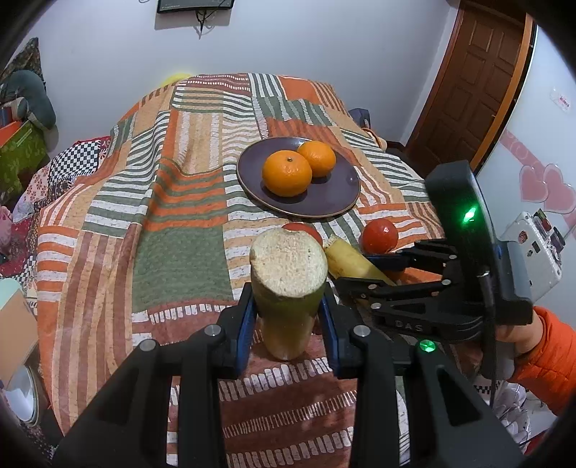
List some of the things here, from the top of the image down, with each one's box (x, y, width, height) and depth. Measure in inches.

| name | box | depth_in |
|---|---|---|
| patchwork striped bedspread | [35, 74, 406, 394] | 8.6 |
| dark purple plate | [237, 137, 123, 81] | 12.8 |
| orange fruit | [298, 141, 38, 36] | 12.5 |
| orange fruit | [262, 150, 50, 47] | 10.8 |

